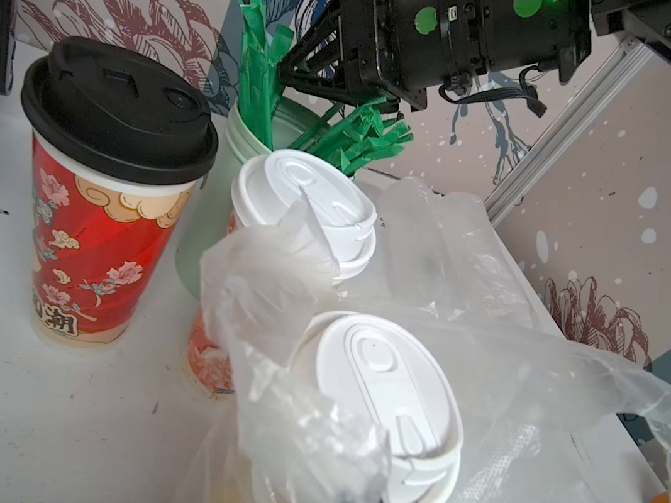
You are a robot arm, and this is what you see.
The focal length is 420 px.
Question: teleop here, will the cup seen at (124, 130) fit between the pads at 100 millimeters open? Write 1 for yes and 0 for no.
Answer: 1

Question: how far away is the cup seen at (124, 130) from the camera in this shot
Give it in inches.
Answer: around 7.4 inches

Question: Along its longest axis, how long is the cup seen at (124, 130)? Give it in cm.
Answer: around 15.9 centimeters

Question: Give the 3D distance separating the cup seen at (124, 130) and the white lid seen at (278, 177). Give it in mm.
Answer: around 74 millimeters

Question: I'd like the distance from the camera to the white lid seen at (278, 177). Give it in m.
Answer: around 0.228 meters

